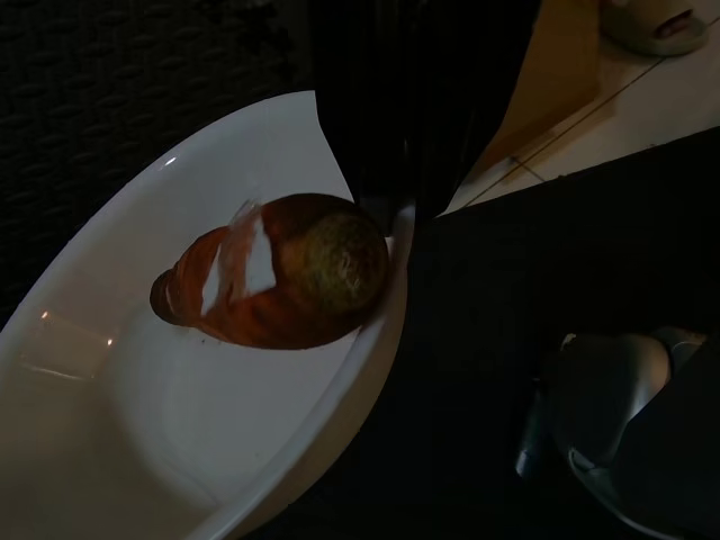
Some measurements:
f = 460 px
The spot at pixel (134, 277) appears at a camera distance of 7.7 inches.
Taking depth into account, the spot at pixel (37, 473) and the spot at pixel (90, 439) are 0.7 inches apart.
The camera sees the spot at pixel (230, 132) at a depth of 6.9 inches.
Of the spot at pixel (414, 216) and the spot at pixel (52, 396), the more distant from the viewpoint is the spot at pixel (52, 396).
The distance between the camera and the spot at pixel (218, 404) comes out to 6.2 inches.
